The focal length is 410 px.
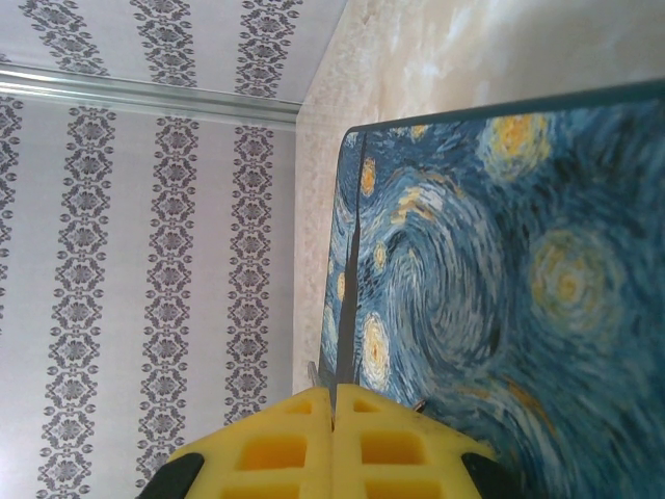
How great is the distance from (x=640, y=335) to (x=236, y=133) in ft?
2.50

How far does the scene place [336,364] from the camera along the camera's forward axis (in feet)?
0.52

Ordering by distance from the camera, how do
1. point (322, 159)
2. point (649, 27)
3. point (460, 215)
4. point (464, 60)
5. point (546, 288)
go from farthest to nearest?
1. point (322, 159)
2. point (464, 60)
3. point (649, 27)
4. point (460, 215)
5. point (546, 288)

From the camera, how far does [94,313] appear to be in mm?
650

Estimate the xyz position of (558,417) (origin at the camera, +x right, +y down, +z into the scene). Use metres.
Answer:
(0.034, 0.025, 0.061)

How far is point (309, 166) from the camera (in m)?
0.60

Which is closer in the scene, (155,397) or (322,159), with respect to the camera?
(322,159)

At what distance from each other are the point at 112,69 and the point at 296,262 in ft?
1.39

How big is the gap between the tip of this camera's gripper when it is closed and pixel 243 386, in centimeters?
65.4

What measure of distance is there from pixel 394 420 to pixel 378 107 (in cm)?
30.0

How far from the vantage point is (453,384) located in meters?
0.09

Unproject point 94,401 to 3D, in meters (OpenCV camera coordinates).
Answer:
(-0.375, 0.232, 0.636)

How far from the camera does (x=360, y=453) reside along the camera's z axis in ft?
0.21

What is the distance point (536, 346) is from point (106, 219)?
733 mm

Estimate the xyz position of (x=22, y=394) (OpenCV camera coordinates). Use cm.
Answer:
(-47.0, 21.3, 61.1)

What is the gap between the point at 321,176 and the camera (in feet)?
1.71

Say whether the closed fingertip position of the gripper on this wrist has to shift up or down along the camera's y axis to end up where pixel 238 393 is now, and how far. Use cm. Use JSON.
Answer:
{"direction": "down", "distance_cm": 20.3}

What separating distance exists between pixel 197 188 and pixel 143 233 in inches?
4.65

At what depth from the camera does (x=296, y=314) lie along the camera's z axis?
0.65 metres

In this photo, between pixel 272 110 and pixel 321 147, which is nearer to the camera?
pixel 321 147

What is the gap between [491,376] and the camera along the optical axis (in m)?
0.07

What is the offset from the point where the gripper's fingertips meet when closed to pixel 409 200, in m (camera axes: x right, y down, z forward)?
(0.020, -0.049, 0.014)

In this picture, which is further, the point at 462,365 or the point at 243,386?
the point at 243,386

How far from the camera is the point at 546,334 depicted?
6.4 centimetres

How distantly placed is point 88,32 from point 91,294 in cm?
38.5

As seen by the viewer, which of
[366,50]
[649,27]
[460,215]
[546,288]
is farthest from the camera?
[366,50]

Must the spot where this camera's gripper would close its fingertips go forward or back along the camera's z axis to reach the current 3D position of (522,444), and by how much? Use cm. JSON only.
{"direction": "back", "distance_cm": 2.6}
